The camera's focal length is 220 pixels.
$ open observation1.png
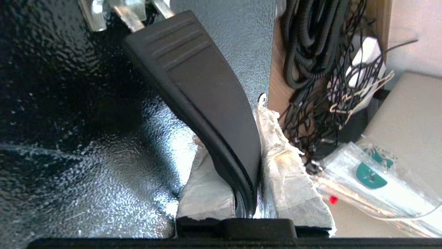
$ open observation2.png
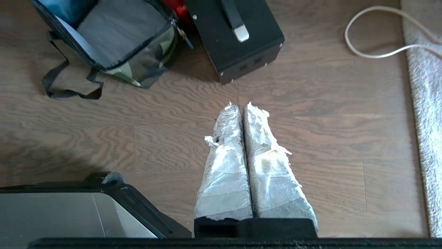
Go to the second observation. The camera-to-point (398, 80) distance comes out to 59 centimeters.
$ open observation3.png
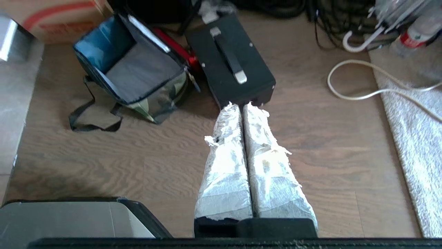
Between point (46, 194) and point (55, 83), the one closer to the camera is point (46, 194).
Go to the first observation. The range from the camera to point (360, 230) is 75 centimeters.
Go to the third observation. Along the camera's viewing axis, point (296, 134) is 69 centimeters out.
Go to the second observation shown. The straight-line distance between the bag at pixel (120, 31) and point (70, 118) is 30 centimeters.
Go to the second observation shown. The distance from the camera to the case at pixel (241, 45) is 49 centimeters.
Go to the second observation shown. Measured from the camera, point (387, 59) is 60 centimeters away.
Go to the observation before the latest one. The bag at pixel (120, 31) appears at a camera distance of 65 centimeters.
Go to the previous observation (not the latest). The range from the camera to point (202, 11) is 50 centimeters.
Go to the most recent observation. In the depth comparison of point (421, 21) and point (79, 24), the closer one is point (421, 21).
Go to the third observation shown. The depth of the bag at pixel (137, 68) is 80 centimeters.
